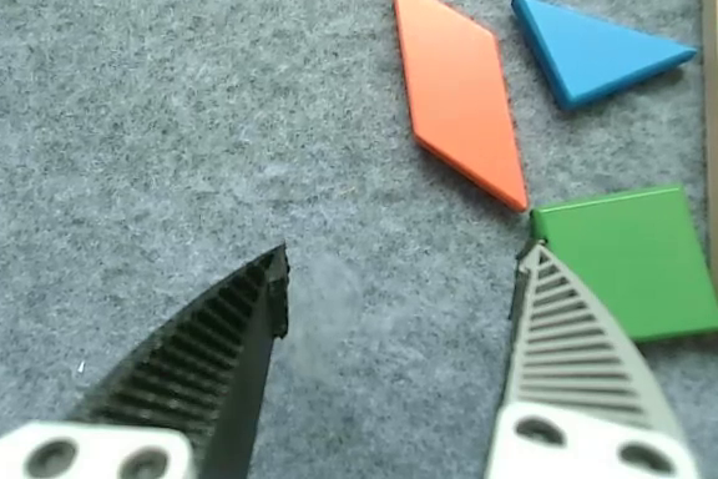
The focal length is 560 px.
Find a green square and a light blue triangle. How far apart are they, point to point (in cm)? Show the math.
Green square: at (631, 242), depth ≈ 13.3 cm
Light blue triangle: at (591, 58), depth ≈ 14.5 cm
Gap across the image ≈ 4.6 cm
Depth gap = 14.5 - 13.3 = 1.2 cm
Total distance = sqrt(gap across the image^2 + depth gap^2) = sqrt(4.6^2 + 1.2^2) = 4.8 cm
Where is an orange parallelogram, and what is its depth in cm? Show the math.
Position in the image: (461, 122)
Edge pixels: (409, 102), (504, 84)
Apparent size = sqrt((504 - 409)^2 + (102 - 84)^2) = 97 px
True size ≈ 2.5 cm
Distance = focal length * true size / apparent size = 560 * 2.5 / 97 = 14.4 cm
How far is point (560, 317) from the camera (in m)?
0.10
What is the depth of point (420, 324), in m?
0.15
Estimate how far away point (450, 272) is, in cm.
14.9
